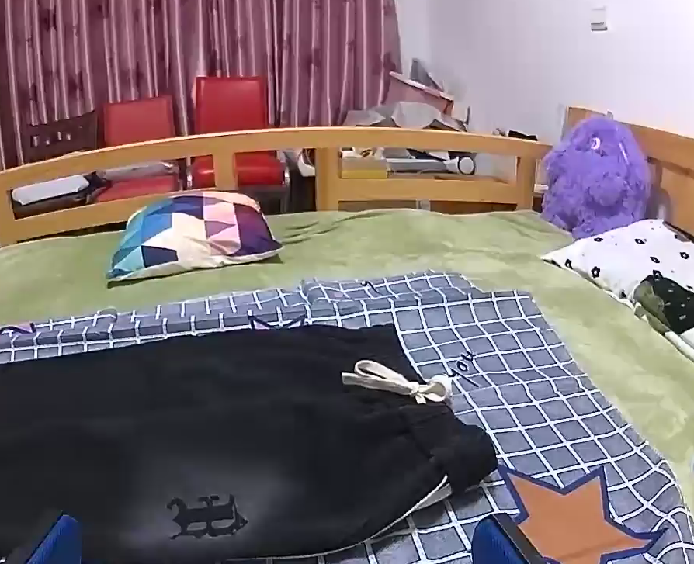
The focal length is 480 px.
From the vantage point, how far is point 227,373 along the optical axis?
22.66 inches

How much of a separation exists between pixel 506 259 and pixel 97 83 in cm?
222.8

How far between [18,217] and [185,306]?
78.3cm

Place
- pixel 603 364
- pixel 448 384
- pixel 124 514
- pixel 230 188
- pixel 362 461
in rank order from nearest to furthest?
1. pixel 124 514
2. pixel 362 461
3. pixel 448 384
4. pixel 603 364
5. pixel 230 188

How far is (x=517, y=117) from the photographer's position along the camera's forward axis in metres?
1.90

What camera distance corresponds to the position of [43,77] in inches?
81.19

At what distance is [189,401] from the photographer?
1.712ft

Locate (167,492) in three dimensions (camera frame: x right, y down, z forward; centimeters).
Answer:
(-16.0, 18.6, 37.8)

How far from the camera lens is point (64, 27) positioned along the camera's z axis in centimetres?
200.5

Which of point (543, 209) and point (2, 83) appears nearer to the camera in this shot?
point (543, 209)

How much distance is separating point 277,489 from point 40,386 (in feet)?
1.27

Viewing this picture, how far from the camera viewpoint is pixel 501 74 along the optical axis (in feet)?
6.44

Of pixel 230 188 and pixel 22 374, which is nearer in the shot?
pixel 22 374

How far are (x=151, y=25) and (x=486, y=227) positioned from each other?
79.58 inches

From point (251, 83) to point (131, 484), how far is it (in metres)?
2.29

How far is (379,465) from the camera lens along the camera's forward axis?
42.1 cm

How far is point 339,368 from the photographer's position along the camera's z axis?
0.58 m

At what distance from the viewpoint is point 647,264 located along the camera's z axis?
967mm

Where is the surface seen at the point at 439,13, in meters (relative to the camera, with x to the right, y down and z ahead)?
(0.564, -1.540, 2.385)

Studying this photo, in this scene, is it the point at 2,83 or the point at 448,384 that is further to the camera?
the point at 2,83

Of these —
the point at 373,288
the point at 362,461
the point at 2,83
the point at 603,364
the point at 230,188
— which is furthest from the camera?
the point at 2,83

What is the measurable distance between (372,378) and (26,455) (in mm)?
391

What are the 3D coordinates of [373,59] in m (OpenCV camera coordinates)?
(0.190, -1.301, 2.574)
